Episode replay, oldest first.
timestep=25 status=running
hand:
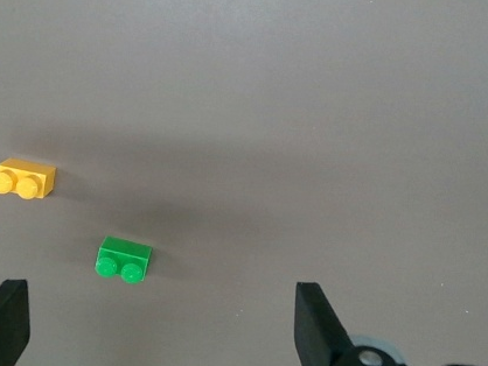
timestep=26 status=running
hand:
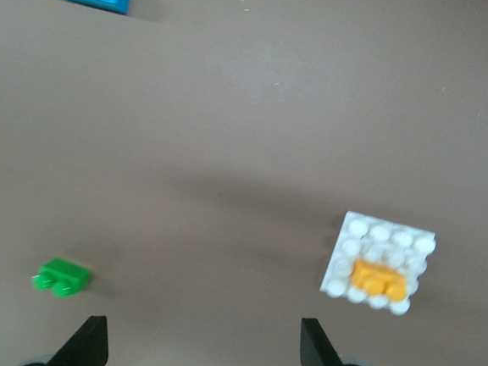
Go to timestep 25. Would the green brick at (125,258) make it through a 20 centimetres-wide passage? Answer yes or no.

yes

